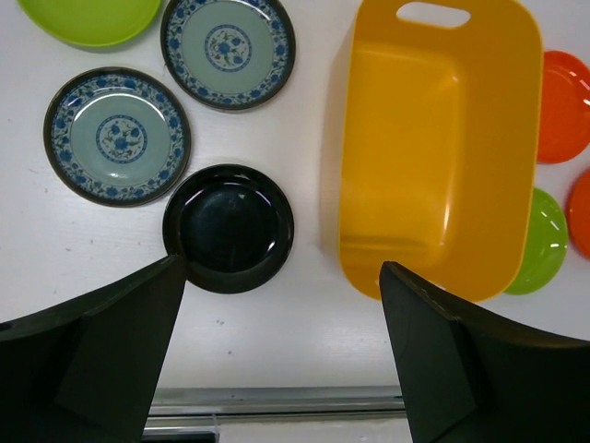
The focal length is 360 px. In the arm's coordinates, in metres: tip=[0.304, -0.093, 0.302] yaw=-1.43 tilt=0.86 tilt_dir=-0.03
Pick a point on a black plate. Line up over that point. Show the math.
Black plate: pixel (228, 217)
Going straight down, the gripper lands at: (242, 230)
Offset right in the image ≈ -0.017 m
Offset up in the image ≈ 0.015 m
Image right, in the arm's axes = (cos(yaw), sin(yaw)) = (cos(-1.43), sin(-1.43)) = (0.140, -0.990)
Image up, in the arm's axes = (-sin(yaw), cos(yaw)) = (0.990, 0.140)
Move = offset right * image right + offset up * image up = -0.017 * (0.140, -0.990) + 0.015 * (0.990, 0.140) = (0.012, 0.019) m
New position = tip + move = (0.304, -0.093) + (0.012, 0.019) = (0.316, -0.074) m
Distance to move = sqrt(0.012^2 + 0.019^2) = 0.022 m
Lined up already (within 0.02 m)? 0.022 >= 0.02, so no
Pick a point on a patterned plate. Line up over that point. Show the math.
Patterned plate: pixel (117, 133)
Going straight down, the gripper lands at: (242, 230)
Offset right in the image ≈ -0.139 m
Offset up in the image ≈ 0.108 m
Image right, in the arm's axes = (cos(yaw), sin(yaw)) = (cos(-1.43), sin(-1.43)) = (0.140, -0.990)
Image up, in the arm's axes = (-sin(yaw), cos(yaw)) = (0.990, 0.140)
Move = offset right * image right + offset up * image up = -0.139 * (0.140, -0.990) + 0.108 * (0.990, 0.140) = (0.087, 0.153) m
New position = tip + move = (0.304, -0.093) + (0.087, 0.153) = (0.391, 0.060) m
Distance to move = sqrt(0.087^2 + 0.153^2) = 0.176 m
Lined up already (within 0.02 m)? 0.176 >= 0.02, so no
